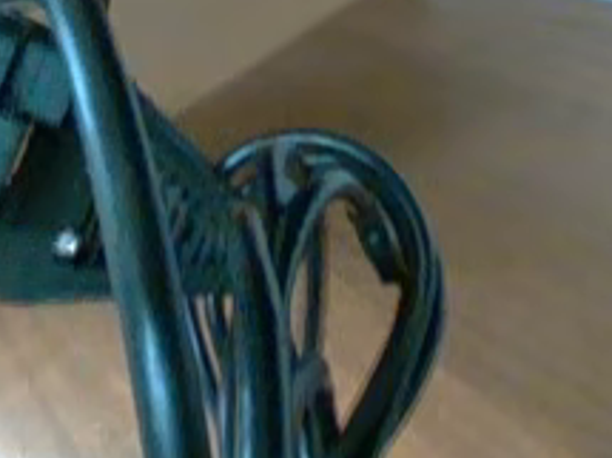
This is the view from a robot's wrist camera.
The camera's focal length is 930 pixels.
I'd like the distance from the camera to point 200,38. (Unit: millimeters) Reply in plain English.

Point 200,38 has a depth from the camera of 1033 mm.

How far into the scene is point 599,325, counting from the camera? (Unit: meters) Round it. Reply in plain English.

Looking through the camera, point 599,325 is about 0.61 m away.

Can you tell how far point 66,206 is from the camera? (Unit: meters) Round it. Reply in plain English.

The depth of point 66,206 is 0.23 m.

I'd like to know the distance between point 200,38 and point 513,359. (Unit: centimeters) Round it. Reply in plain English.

Point 200,38 and point 513,359 are 58 cm apart.

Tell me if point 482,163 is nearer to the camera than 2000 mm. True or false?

true

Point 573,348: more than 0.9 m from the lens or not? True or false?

false

